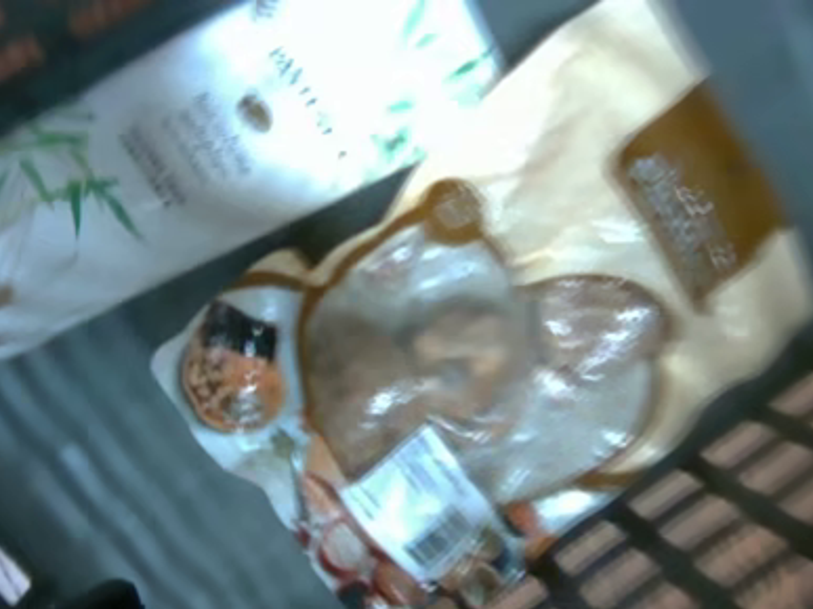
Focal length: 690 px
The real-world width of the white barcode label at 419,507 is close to four centimetres.
